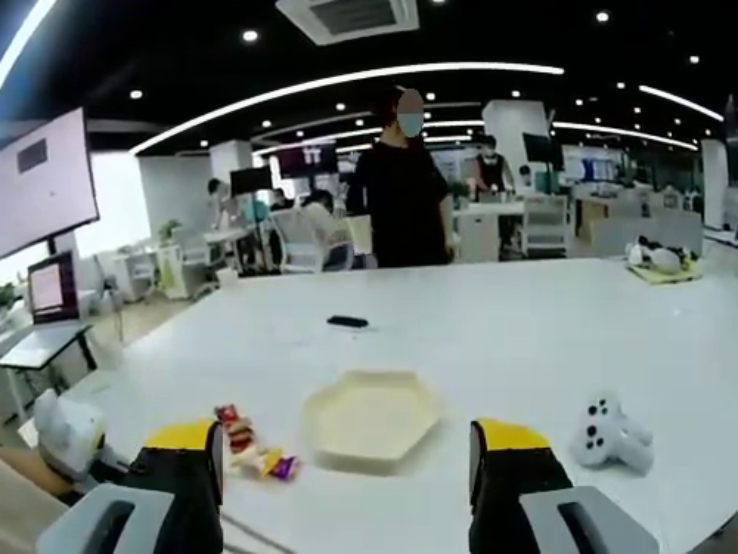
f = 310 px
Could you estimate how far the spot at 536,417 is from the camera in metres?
approximately 0.40 m
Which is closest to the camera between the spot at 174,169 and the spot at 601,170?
the spot at 601,170
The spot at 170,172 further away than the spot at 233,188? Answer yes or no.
yes
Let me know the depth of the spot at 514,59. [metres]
approximately 3.04 m
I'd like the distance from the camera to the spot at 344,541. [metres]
approximately 0.25 m
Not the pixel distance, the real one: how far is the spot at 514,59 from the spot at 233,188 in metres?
approximately 4.18 m
